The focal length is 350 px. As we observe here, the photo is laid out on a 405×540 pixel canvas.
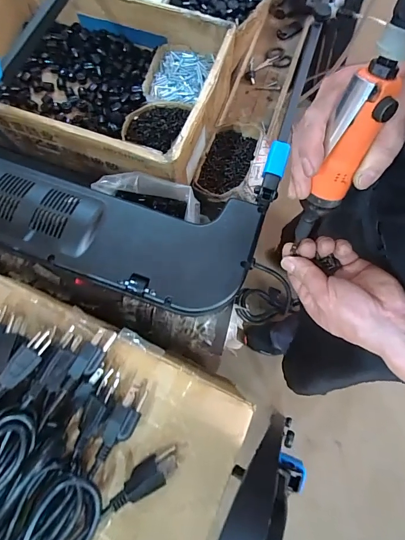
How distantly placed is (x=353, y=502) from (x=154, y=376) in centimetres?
114.1

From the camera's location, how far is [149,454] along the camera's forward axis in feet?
1.308

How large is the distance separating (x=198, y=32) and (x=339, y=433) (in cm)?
129.1

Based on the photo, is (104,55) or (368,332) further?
(104,55)

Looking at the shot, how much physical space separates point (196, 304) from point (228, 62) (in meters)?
0.482

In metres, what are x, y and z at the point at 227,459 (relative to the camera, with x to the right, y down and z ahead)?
(0.025, 0.180, 0.393)

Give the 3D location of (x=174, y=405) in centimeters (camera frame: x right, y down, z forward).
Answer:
(-2.9, 13.5, 40.7)

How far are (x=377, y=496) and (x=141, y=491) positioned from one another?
1.166 metres

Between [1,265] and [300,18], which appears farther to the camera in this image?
[300,18]

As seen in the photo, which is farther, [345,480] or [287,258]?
[345,480]

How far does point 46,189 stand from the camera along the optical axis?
0.474 meters

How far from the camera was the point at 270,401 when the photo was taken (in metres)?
1.342

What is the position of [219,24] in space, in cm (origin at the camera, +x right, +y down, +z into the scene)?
(3.3, -49.4, 62.4)

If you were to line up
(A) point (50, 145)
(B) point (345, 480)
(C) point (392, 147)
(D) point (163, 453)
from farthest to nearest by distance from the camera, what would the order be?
1. (B) point (345, 480)
2. (A) point (50, 145)
3. (D) point (163, 453)
4. (C) point (392, 147)

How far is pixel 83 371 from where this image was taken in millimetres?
388

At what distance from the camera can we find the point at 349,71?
0.273 m

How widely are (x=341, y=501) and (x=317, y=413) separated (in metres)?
0.238

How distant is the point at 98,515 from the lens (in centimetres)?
36.9

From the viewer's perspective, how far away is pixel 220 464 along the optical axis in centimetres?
39.3

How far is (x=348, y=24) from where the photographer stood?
31.03 inches

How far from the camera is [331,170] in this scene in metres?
0.298

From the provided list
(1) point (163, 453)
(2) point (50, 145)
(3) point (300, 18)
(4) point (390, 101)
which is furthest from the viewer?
(3) point (300, 18)

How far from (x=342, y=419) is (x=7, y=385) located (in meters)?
1.214
